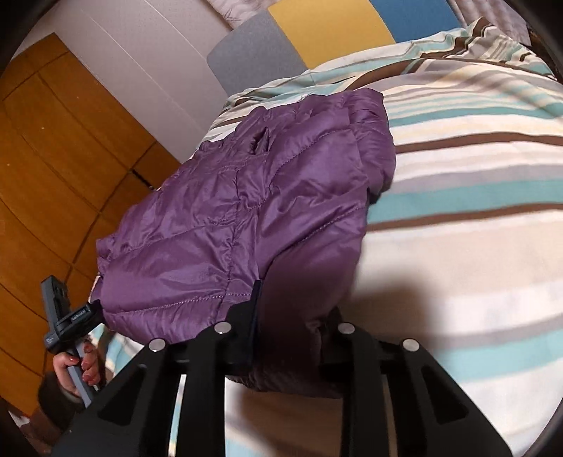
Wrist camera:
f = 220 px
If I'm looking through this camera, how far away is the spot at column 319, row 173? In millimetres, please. 147 mm
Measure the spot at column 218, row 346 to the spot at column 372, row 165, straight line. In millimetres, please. 147 mm
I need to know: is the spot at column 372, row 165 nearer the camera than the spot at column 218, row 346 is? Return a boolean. False
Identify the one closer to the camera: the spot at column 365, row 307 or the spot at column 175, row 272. The spot at column 365, row 307
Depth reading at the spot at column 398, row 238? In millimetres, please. 124 mm
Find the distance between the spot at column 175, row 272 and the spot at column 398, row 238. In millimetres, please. 169 mm
